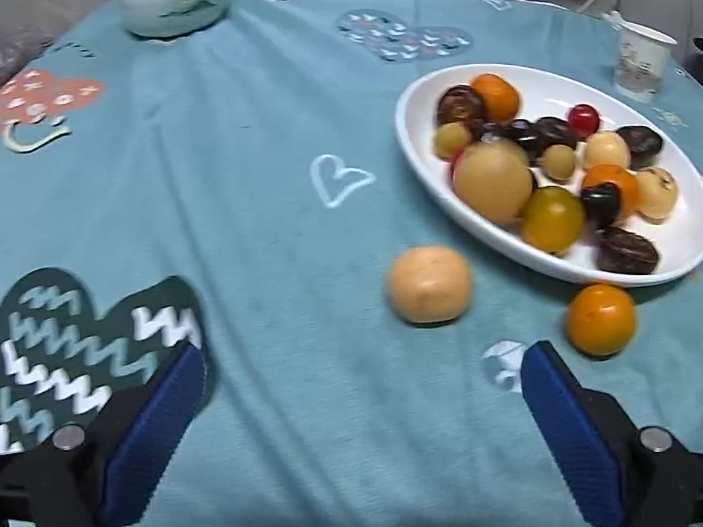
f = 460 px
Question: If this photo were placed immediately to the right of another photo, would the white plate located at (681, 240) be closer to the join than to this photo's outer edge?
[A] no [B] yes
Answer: [A] no

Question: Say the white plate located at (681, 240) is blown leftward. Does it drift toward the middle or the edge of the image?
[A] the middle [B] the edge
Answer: [A] the middle

